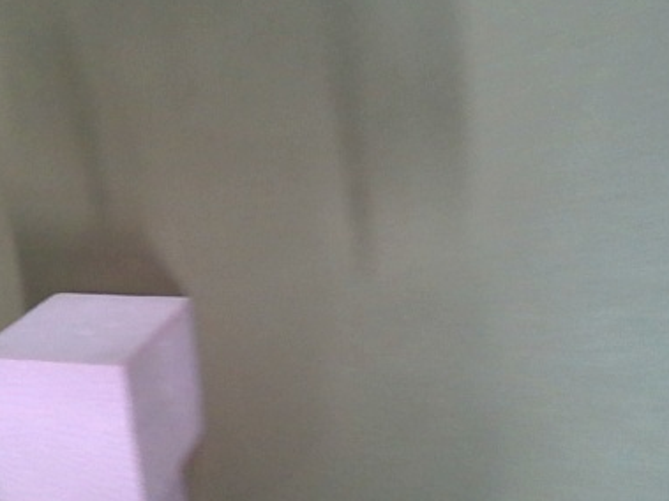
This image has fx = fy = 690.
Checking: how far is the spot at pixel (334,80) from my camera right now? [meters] Around 0.229 meters.
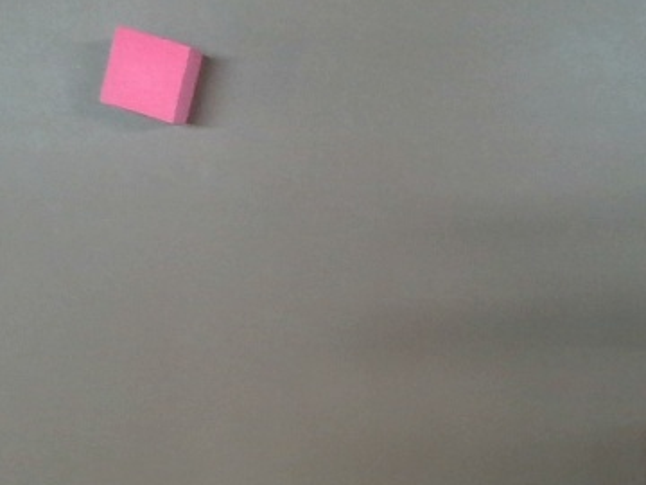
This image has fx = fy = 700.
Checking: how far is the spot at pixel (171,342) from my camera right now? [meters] Around 0.625 meters.
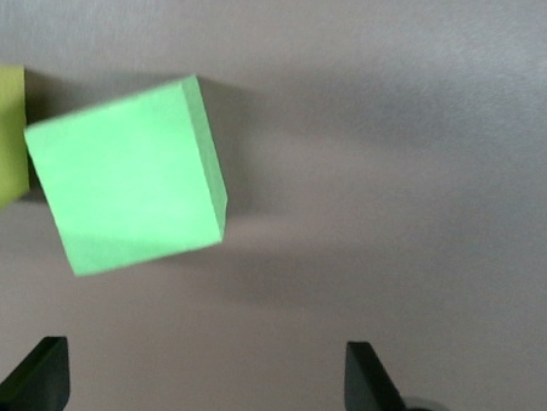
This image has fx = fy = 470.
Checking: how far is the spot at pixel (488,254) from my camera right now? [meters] Around 0.259 meters.
